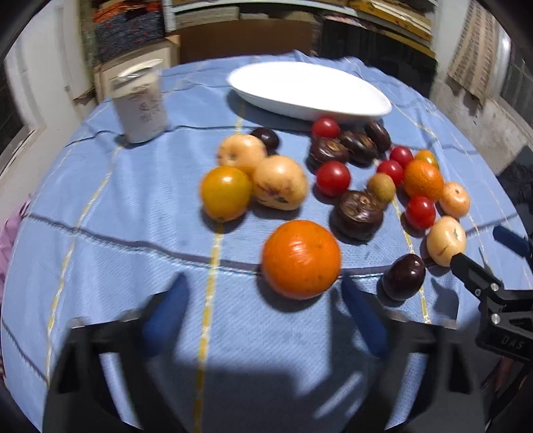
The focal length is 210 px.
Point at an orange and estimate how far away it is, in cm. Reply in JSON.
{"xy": [301, 259], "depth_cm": 9.5}
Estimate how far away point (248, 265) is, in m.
0.131
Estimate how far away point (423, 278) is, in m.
0.096
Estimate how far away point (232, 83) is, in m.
0.232
